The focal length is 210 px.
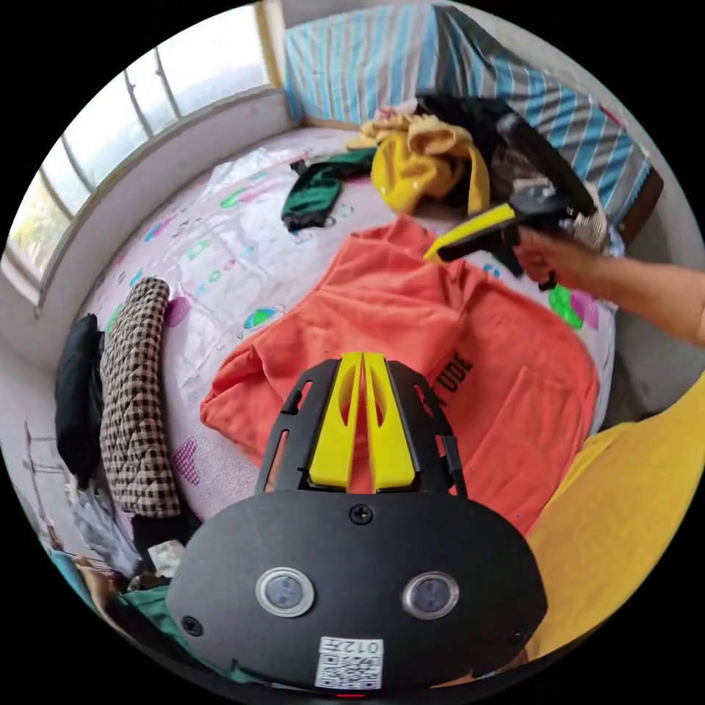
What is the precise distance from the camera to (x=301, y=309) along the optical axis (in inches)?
12.46

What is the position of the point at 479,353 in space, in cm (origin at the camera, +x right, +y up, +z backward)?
(21.2, 0.9, -31.4)

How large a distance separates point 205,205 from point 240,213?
0.34 m

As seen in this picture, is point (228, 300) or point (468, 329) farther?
point (228, 300)

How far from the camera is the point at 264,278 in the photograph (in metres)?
0.42

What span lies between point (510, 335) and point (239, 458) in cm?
52.5

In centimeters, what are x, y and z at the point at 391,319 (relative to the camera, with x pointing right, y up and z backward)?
(5.1, 5.4, -27.6)

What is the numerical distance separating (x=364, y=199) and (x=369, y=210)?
0.218 ft

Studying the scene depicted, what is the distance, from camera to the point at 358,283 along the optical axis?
32.9 centimetres

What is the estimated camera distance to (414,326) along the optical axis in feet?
0.87

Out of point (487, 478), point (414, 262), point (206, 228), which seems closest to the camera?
point (487, 478)

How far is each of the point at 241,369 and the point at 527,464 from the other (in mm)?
480

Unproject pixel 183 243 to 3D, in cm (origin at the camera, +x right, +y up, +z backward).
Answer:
(-63.7, 42.8, -53.6)

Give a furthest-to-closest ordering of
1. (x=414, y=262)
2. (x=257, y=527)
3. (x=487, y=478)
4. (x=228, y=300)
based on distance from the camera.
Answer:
1. (x=228, y=300)
2. (x=414, y=262)
3. (x=487, y=478)
4. (x=257, y=527)

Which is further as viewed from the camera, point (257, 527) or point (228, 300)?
point (228, 300)

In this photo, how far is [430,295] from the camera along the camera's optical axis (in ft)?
0.96

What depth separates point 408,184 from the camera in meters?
0.41

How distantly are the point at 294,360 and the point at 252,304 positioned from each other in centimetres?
20.4

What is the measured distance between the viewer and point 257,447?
10.23 inches

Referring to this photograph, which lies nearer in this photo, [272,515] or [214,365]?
[272,515]

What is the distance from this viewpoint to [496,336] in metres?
0.32

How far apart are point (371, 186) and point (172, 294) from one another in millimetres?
690

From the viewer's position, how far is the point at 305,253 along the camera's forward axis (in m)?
0.43
